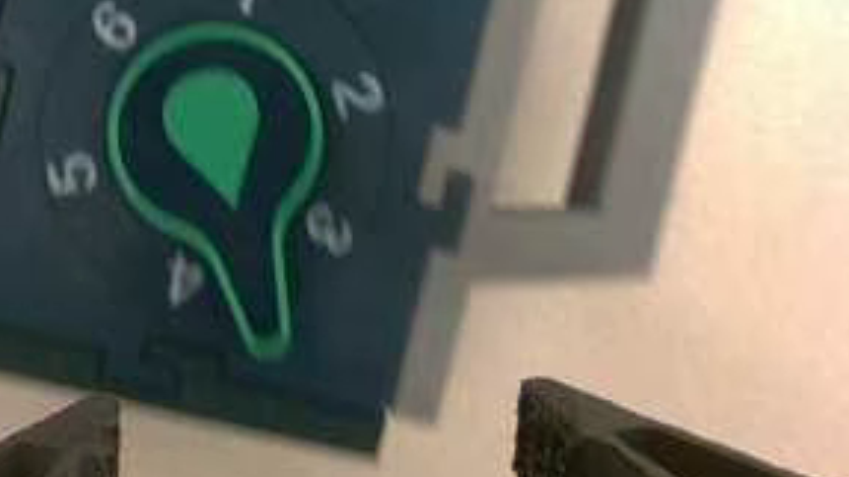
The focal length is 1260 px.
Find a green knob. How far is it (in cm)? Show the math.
Location: (220, 158)
Edge pixels: (125, 192), (312, 192)
Span in pixels = 312 - 125 = 187 px
Real span ~ 3.6 cm
Distance = focal length * real span / span in pixels = 1260 * 3.6 / 187 = 24.3 cm
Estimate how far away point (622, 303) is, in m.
0.355
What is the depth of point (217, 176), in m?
0.245
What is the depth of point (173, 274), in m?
0.267
